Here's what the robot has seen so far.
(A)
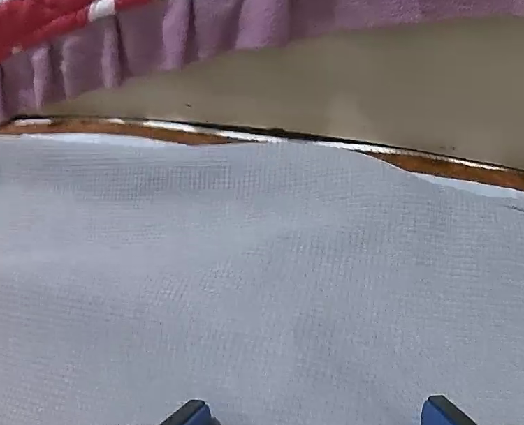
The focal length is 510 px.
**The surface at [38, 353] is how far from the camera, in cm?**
19.3 cm

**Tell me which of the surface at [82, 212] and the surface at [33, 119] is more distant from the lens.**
the surface at [33, 119]

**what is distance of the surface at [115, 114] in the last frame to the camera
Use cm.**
34.8 cm

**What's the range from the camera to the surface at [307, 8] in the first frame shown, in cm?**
25.6 cm

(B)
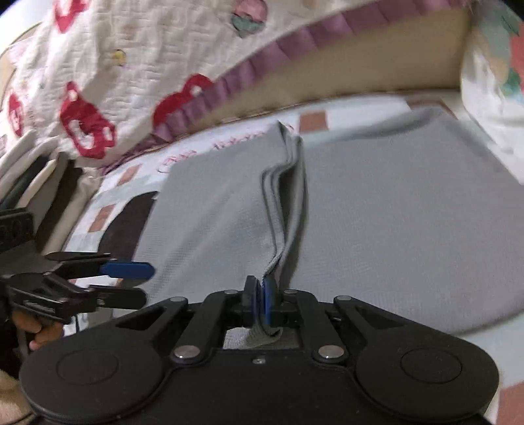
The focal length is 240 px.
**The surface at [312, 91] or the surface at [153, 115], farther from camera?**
the surface at [153, 115]

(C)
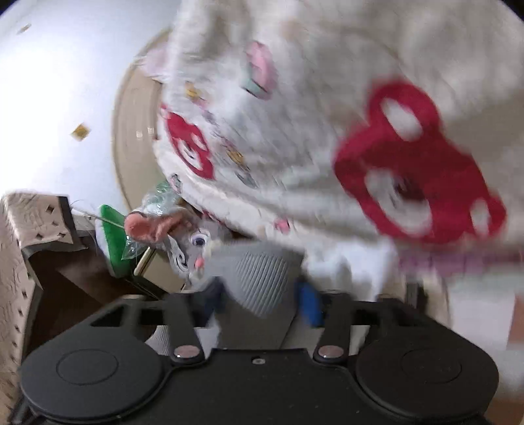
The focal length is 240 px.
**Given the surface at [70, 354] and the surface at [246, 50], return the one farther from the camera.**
the surface at [246, 50]

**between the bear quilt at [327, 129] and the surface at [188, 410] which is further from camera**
the bear quilt at [327, 129]

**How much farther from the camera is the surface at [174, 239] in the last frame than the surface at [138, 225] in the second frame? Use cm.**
32.1 cm

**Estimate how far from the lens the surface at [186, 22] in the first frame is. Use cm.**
28.4 cm

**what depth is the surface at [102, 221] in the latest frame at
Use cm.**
68.7 cm

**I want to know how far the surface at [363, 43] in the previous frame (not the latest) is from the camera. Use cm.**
27.7 cm

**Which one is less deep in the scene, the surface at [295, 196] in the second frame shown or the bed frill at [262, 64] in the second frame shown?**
the surface at [295, 196] in the second frame shown

